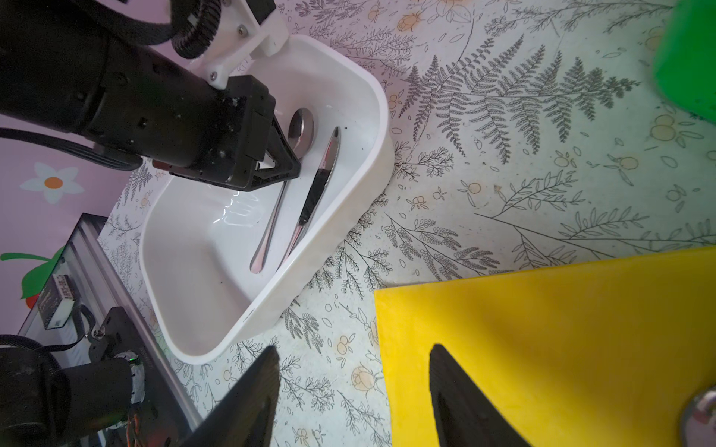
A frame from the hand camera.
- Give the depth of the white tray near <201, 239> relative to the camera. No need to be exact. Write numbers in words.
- twenty-nine centimetres
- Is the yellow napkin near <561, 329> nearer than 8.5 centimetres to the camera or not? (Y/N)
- N
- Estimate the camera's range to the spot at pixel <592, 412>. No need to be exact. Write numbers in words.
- fourteen centimetres
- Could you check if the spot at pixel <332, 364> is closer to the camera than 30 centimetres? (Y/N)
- Y
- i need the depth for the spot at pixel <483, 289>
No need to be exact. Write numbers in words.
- seventeen centimetres
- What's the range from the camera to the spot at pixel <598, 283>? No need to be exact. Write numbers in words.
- fifteen centimetres
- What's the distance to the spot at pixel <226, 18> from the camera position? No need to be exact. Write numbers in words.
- seventeen centimetres
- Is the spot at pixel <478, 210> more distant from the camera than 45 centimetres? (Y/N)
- N
